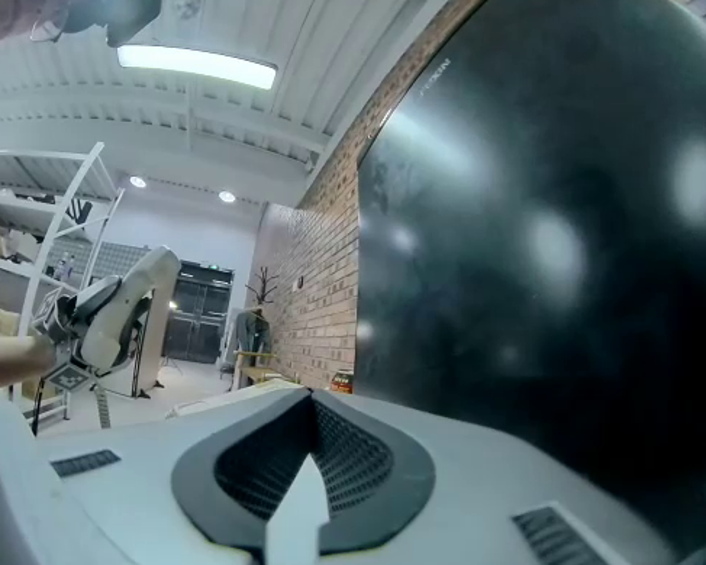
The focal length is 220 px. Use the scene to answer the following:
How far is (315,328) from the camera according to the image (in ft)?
4.39

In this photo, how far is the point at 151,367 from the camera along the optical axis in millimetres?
2045

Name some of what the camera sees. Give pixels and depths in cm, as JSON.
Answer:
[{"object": "raised handset", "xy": [154, 275], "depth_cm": 23.9}]

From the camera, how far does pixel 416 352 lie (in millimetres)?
184

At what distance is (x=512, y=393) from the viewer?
4.27 inches

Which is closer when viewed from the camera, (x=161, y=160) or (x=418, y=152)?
(x=418, y=152)

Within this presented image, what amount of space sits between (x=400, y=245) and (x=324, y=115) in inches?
86.42

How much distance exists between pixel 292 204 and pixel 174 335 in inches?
195.83

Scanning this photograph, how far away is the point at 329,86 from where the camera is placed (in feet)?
4.89

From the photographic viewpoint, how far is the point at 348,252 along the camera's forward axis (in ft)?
3.82

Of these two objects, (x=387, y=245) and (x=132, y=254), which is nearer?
(x=387, y=245)

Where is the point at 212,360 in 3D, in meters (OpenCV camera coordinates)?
(-3.725, 2.123, 4.965)

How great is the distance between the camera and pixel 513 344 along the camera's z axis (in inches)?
4.52

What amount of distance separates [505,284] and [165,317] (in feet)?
12.28

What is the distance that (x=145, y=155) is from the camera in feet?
4.93

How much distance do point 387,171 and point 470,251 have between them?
173mm

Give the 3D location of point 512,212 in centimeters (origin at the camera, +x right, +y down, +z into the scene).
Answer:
(10.3, -4.4, 12.5)

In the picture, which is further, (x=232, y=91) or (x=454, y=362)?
(x=232, y=91)
